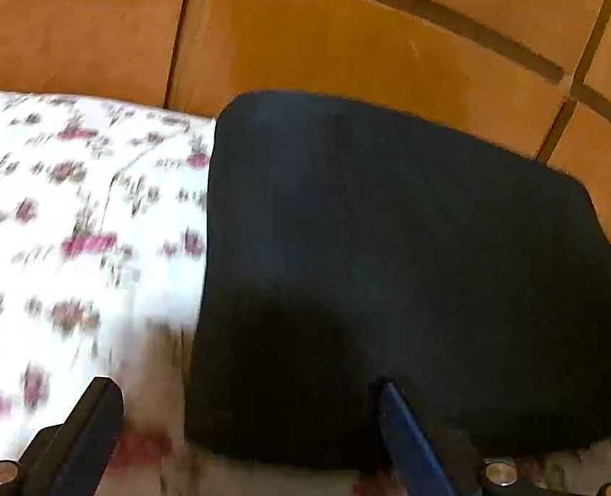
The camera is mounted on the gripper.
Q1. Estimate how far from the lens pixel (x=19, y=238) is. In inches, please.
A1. 8.1

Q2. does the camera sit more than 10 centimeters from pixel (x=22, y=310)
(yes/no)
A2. yes

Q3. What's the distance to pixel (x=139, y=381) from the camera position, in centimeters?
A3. 16.9

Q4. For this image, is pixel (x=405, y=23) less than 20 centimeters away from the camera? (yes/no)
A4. no

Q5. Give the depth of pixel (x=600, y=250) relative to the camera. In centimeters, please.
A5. 26.8

